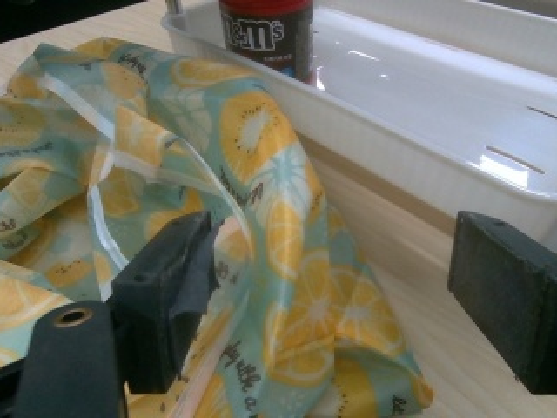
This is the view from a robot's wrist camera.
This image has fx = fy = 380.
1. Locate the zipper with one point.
I can't see the zipper here.
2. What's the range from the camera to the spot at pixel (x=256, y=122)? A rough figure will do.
Looks like 157mm.
